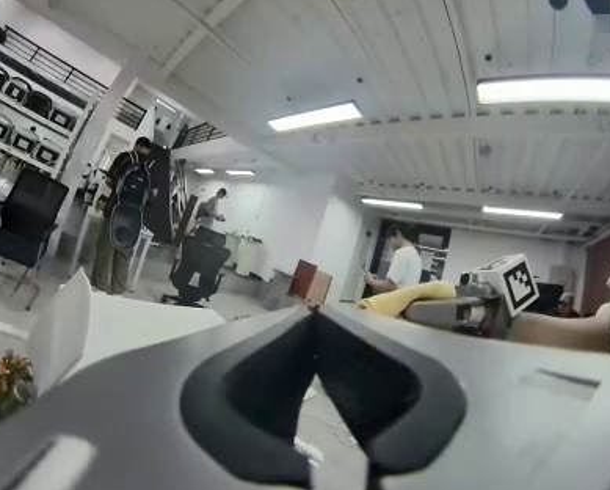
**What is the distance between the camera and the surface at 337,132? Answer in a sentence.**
That's 2.88 m.

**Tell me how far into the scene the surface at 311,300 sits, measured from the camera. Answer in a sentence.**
The depth is 4.24 m.

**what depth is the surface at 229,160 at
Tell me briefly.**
Roughly 5.14 m from the viewpoint.

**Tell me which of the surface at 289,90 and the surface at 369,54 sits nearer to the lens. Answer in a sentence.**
The surface at 369,54 is nearer the lens.

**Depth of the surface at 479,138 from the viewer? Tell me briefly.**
2.14 m.

